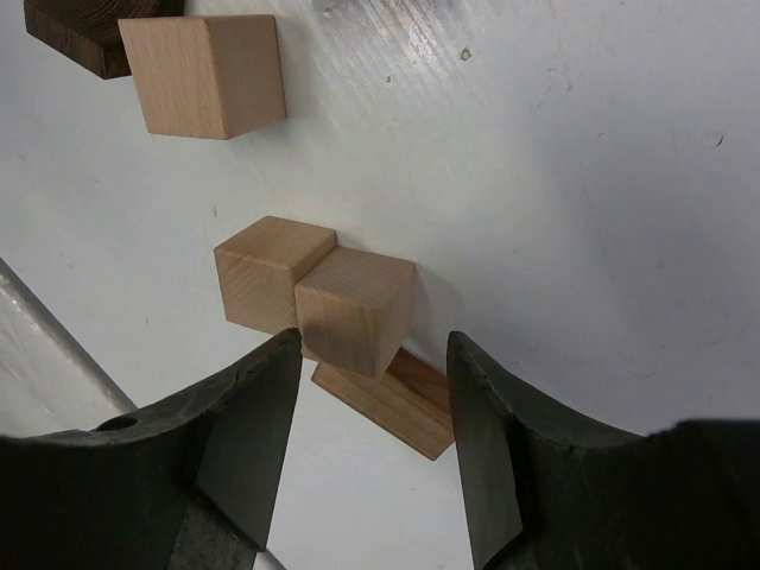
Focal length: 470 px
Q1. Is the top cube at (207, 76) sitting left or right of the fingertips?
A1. Going by the photo, left.

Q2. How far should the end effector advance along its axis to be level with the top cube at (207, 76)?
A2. Estimated 3.5 centimetres.

